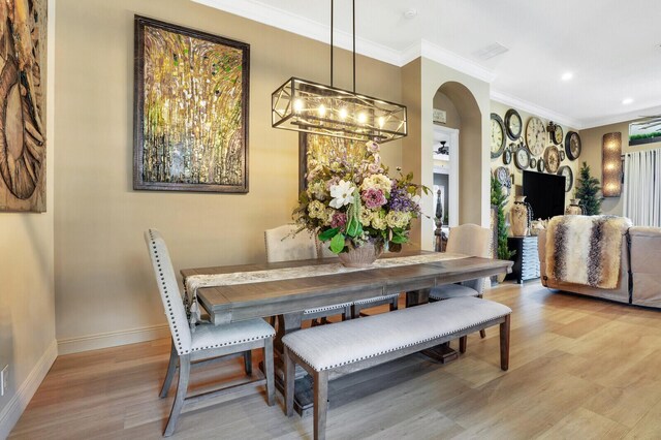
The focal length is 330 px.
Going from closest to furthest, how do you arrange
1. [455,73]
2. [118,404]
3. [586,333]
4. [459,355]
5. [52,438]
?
[52,438], [118,404], [459,355], [586,333], [455,73]

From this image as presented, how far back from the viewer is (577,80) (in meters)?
5.05

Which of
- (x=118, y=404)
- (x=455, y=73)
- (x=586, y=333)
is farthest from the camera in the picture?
(x=455, y=73)

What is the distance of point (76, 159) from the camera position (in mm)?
2566

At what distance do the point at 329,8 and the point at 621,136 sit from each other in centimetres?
691

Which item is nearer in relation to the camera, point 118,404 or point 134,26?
point 118,404

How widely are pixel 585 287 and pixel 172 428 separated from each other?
4.71 metres

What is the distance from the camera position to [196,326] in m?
1.83

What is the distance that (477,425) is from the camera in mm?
1705

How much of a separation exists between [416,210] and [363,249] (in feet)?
1.44

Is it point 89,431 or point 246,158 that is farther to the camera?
point 246,158

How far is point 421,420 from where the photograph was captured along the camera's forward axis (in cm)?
174

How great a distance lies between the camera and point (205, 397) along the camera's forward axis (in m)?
1.67

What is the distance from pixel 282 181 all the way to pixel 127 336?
193 centimetres

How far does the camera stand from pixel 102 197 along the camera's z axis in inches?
104

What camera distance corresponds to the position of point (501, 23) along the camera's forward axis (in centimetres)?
355

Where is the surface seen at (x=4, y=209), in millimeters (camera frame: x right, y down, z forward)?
(-1514, -50, 1545)

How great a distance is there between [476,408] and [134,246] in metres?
2.74

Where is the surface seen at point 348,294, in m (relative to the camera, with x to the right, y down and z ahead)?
(0.10, 0.39, 1.75)

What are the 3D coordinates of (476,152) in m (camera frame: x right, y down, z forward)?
(2.09, -0.97, 4.75)

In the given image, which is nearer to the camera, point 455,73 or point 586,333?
point 586,333

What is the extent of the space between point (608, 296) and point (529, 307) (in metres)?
1.05

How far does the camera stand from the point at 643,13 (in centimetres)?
337
